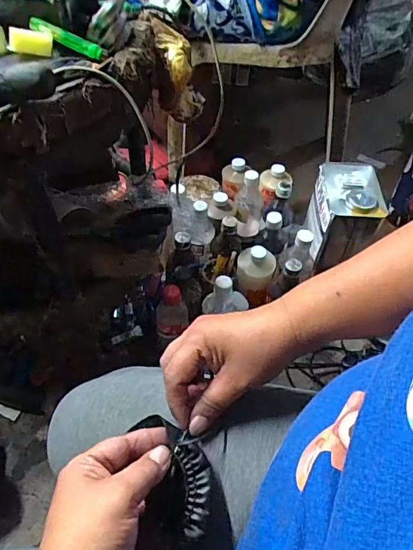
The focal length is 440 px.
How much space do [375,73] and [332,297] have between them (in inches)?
55.11

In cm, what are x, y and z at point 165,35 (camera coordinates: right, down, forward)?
(-4.6, -27.0, 49.8)

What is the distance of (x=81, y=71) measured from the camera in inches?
16.24

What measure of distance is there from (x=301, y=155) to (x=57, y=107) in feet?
3.171

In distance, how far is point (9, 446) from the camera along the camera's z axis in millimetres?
740

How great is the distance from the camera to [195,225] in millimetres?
901

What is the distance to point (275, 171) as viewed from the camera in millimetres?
990

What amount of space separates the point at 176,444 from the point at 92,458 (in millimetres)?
64

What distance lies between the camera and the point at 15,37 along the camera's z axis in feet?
1.334

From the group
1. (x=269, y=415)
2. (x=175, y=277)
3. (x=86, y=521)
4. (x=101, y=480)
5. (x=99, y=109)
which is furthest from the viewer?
(x=175, y=277)

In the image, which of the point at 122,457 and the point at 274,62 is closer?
the point at 122,457

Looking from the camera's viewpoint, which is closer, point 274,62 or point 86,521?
point 86,521

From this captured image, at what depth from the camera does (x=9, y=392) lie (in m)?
0.734

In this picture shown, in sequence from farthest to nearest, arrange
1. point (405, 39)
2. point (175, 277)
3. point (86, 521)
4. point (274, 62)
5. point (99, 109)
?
point (405, 39) → point (274, 62) → point (175, 277) → point (99, 109) → point (86, 521)

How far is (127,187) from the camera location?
70.4cm

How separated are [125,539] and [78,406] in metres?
0.154

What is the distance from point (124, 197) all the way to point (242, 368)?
435 millimetres

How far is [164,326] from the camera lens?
0.774 meters

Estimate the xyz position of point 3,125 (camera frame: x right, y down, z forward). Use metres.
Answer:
(-0.169, -0.124, 0.368)

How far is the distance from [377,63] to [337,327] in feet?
4.594

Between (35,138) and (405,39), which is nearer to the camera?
(35,138)

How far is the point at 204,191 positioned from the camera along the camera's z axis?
3.401 ft

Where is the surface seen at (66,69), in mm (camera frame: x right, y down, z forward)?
(-128, -188, 404)
